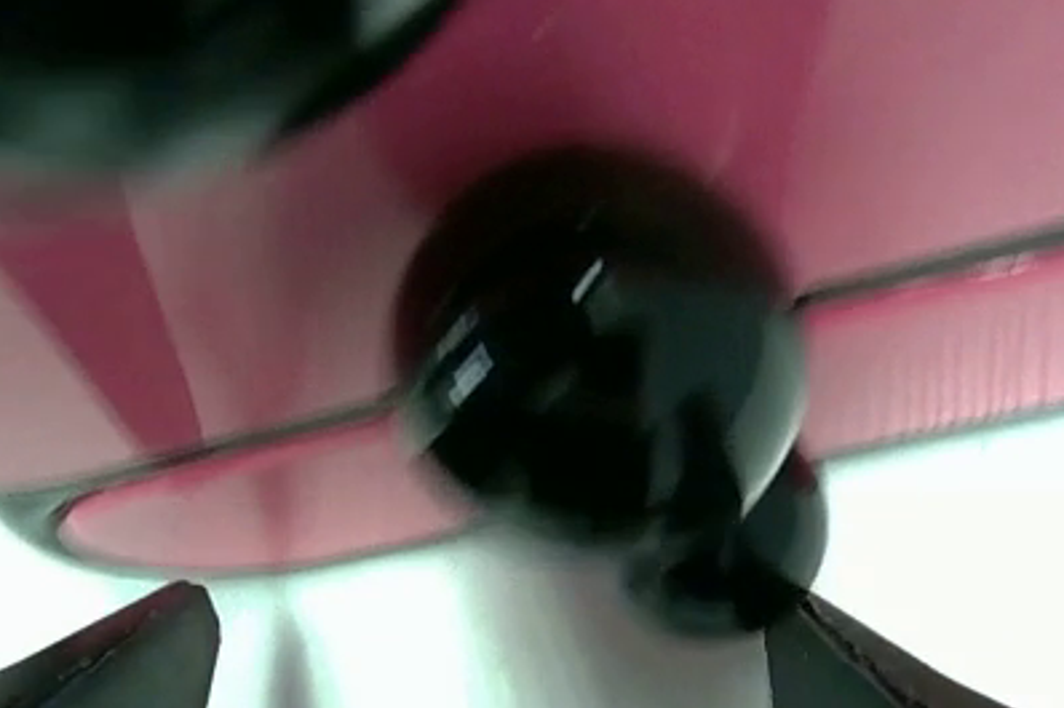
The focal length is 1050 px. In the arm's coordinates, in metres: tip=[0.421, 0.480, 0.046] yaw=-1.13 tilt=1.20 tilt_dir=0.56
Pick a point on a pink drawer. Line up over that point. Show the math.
Pink drawer: at (1011, 132)
Going straight down, the gripper lands at: (529, 636)
Gap right in the image: about 0.063 m
Gap up in the image: about 0.023 m
Image right, in the arm's axes = (cos(yaw), sin(yaw)) = (cos(-1.13), sin(-1.13)) = (0.427, -0.904)
Image up, in the arm's axes = (-sin(yaw), cos(yaw)) = (0.904, 0.427)
Move = gap right * image right + gap up * image up = 0.063 * (0.427, -0.904) + 0.023 * (0.904, 0.427) = (0.048, -0.047) m
New position = tip + move = (0.421, 0.480) + (0.048, -0.047) = (0.469, 0.433) m
Distance to move = sqrt(0.048^2 + (-0.047)^2) = 0.067 m
Already lined up (within 0.02 m)? 0.067 >= 0.02, so no
